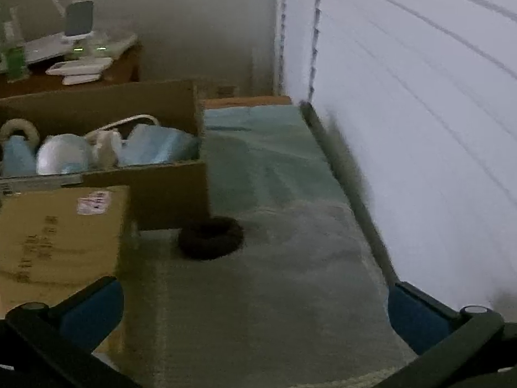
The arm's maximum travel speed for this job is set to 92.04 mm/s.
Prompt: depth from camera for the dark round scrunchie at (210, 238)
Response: 286 mm

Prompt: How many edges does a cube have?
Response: Twelve edges

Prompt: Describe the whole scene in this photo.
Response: A dark, ring-shaped soft item lies on a greenish-grey cloth beside a white wall. On the left are cardboard boxes, one of them open and holding pale blue and white items. Behind them, more objects sit on a brown surface, and two gripper fingers show at the bottom corners.

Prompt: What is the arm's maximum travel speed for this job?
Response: The arm's maximum travel speed is 92.04 mm/s.

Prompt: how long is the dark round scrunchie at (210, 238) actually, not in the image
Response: 49 mm

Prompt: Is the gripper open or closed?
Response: The gripper is open, with its two fingers spread wide apart.

